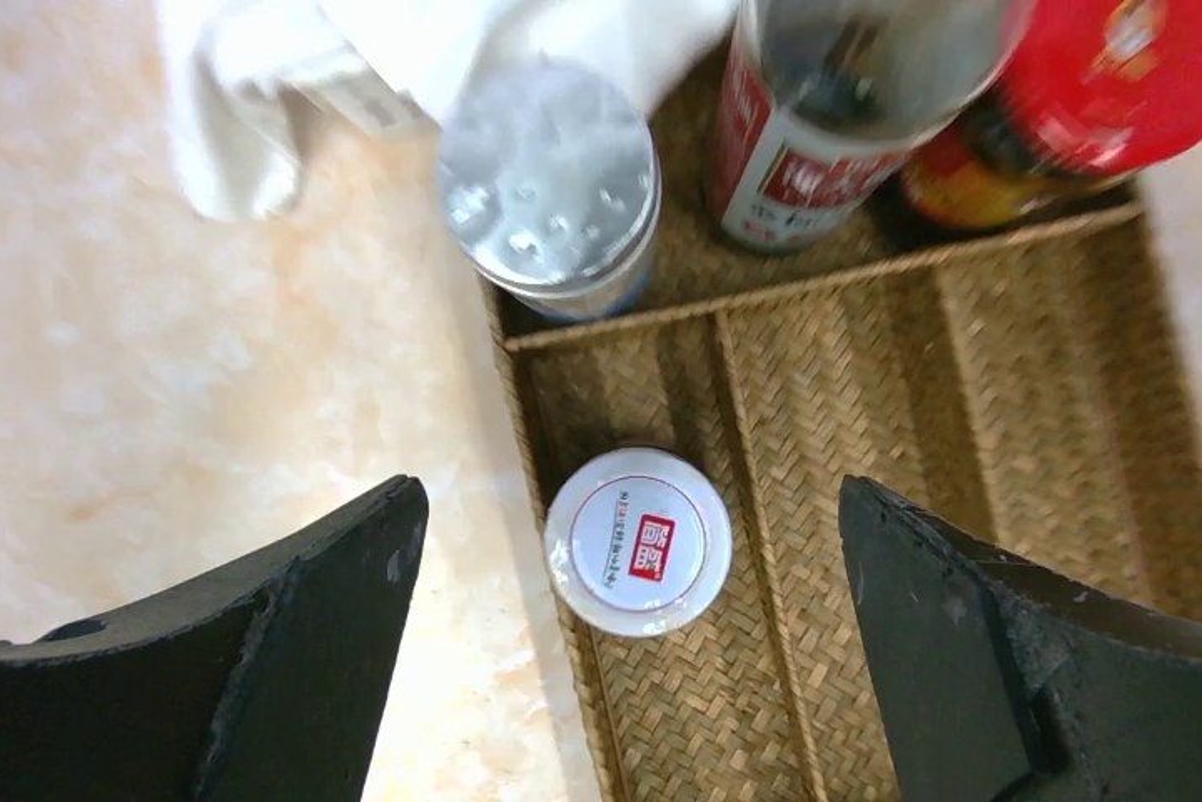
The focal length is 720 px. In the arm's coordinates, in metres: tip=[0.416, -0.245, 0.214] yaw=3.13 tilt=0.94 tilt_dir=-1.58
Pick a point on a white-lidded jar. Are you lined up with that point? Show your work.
White-lidded jar: pixel (640, 518)
Where the gripper would land, going straight down: (632, 479)
Error right in the image ≈ 0.003 m
Error up in the image ≈ -0.013 m
Image right, in the arm's axes = (cos(yaw), sin(yaw)) = (cos(3.13), sin(3.13)) = (-1.000, 0.012)
Image up, in the arm's axes = (-sin(yaw), cos(yaw)) = (-0.012, -1.000)
Move = error right · image right + error up · image up = 0.003 · (-1.000, 0.012) + (-0.013) · (-0.012, -1.000) = (-0.003, 0.013) m
New position = tip + move = (0.416, -0.245) + (-0.003, 0.013) = (0.413, -0.232) m
Distance to move = √((-0.003)² + 0.013²) = 0.013 m
Lined up (within 0.02 m)? 0.013 < 0.02, so yes
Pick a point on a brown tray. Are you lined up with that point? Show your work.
Brown tray: pixel (954, 368)
Where the gripper would land, going straight down: (632, 479)
Error right in the image ≈ 0.124 m
Error up in the image ≈ 0.040 m
Image right, in the arm's axes = (cos(yaw), sin(yaw)) = (cos(3.13), sin(3.13)) = (-1.000, 0.012)
Image up, in the arm's axes = (-sin(yaw), cos(yaw)) = (-0.012, -1.000)
Move = error right · image right + error up · image up = 0.124 · (-1.000, 0.012) + 0.040 · (-0.012, -1.000) = (-0.124, -0.039) m
New position = tip + move = (0.416, -0.245) + (-0.124, -0.039) = (0.292, -0.284) m
Distance to move = √((-0.124)² + (-0.039)²) = 0.130 m
Lined up (within 0.02 m)? 0.130 ≥ 0.02, so no
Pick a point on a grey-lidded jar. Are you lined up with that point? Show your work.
Grey-lidded jar: pixel (546, 162)
Where the gripper would land, going straight down: (632, 479)
Error right in the image ≈ -0.021 m
Error up in the image ≈ 0.081 m
Image right, in the arm's axes = (cos(yaw), sin(yaw)) = (cos(3.13), sin(3.13)) = (-1.000, 0.012)
Image up, in the arm's axes = (-sin(yaw), cos(yaw)) = (-0.012, -1.000)
Move = error right · image right + error up · image up = -0.021 · (-1.000, 0.012) + 0.081 · (-0.012, -1.000) = (0.020, -0.081) m
New position = tip + move = (0.416, -0.245) + (0.020, -0.081) = (0.436, -0.326) m
Distance to move = √(0.020² + (-0.081)²) = 0.083 m
Lined up (within 0.02 m)? 0.083 ≥ 0.02, so no
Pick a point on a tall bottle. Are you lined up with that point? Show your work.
Tall bottle: pixel (855, 74)
Where the gripper would land, going straight down: (632, 479)
Error right in the image ≈ 0.053 m
Error up in the image ≈ 0.096 m
Image right, in the arm's axes = (cos(yaw), sin(yaw)) = (cos(3.13), sin(3.13)) = (-1.000, 0.012)
Image up, in the arm's axes = (-sin(yaw), cos(yaw)) = (-0.012, -1.000)
Move = error right · image right + error up · image up = 0.053 · (-1.000, 0.012) + 0.096 · (-0.012, -1.000) = (-0.054, -0.095) m
New position = tip + move = (0.416, -0.245) + (-0.054, -0.095) = (0.362, -0.340) m
Distance to move = √((-0.054)² + (-0.095)²) = 0.109 m
Lined up (within 0.02 m)? 0.109 ≥ 0.02, so no
